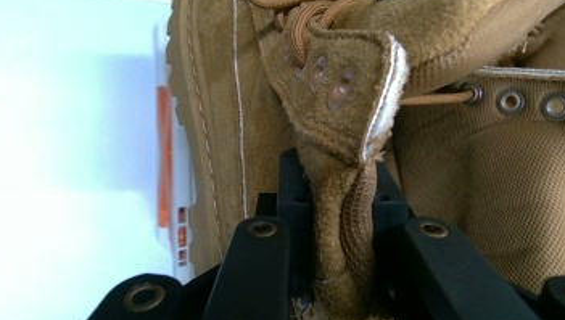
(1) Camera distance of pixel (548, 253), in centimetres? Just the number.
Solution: 8.7
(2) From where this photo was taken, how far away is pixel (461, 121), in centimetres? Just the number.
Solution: 12.4
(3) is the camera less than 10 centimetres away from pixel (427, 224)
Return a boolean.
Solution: True
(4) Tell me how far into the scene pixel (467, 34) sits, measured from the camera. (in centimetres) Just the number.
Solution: 7.4
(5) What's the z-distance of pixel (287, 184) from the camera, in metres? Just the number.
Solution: 0.089
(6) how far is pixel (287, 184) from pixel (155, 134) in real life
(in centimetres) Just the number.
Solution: 31.8
